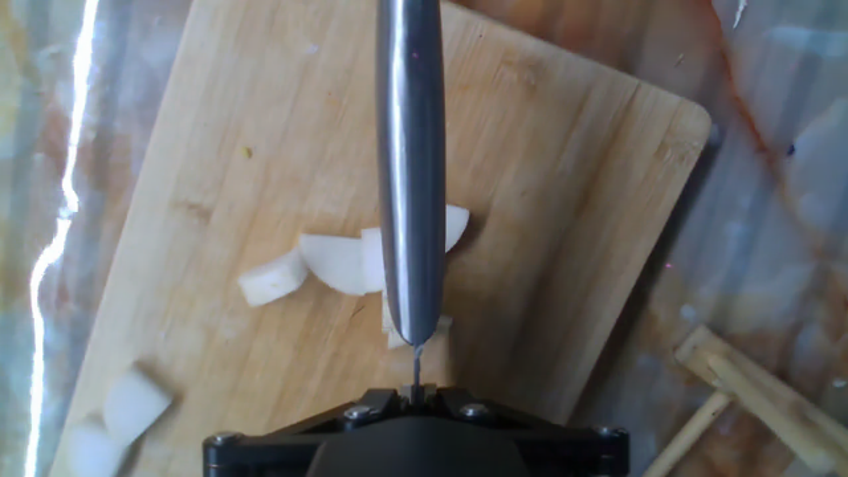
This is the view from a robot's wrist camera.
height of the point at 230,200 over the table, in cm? 1.8
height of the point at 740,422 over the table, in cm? 0.0
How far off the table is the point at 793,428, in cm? 2.4
